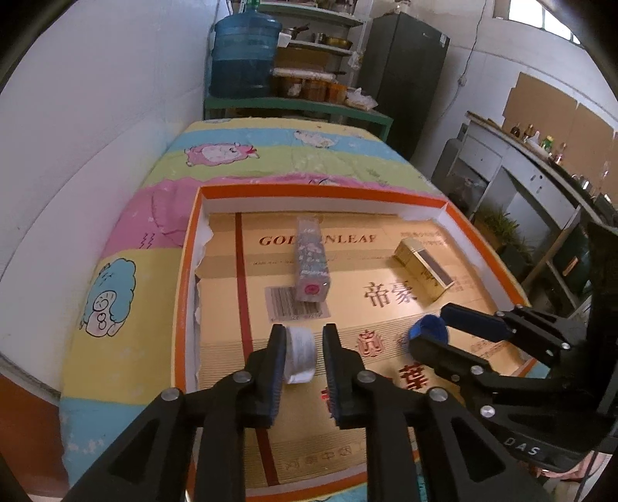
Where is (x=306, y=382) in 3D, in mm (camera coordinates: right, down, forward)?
(1, 64, 125)

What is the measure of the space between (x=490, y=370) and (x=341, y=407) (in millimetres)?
91

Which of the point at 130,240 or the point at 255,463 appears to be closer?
the point at 255,463

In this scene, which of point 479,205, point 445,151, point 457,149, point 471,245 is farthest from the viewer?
point 445,151

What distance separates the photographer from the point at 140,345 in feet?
0.392

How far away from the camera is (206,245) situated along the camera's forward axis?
7.17 inches

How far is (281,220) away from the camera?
22.0cm

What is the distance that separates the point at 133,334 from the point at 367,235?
21.8 centimetres

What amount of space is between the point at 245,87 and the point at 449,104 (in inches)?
74.08

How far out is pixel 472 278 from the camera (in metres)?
0.215

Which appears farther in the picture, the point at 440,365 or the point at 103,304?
the point at 103,304

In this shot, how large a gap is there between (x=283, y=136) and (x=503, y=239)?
4.014 ft

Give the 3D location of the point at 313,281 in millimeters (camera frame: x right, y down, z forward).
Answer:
(5, 7, 147)

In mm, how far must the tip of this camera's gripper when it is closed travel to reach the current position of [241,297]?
49

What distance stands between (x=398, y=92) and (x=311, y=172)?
6.291 ft

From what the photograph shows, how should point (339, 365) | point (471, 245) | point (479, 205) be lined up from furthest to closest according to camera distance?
point (479, 205) > point (471, 245) > point (339, 365)

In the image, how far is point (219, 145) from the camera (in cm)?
35.2

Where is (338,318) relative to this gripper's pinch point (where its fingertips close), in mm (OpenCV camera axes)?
(22, -3, 24)

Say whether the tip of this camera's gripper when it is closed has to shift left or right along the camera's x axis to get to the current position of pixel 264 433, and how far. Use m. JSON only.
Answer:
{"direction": "left", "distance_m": 0.021}

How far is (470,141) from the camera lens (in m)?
1.000

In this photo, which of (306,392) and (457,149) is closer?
(306,392)

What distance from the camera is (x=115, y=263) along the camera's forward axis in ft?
0.511

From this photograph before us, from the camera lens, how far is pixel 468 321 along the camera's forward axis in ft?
0.460

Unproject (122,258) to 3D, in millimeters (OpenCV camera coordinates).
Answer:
(-160, -10, 161)

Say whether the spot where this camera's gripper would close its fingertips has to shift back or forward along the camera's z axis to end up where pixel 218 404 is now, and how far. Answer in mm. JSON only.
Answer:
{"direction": "back", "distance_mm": 66}

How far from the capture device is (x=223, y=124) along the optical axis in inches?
17.75

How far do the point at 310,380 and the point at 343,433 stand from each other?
0.037 metres
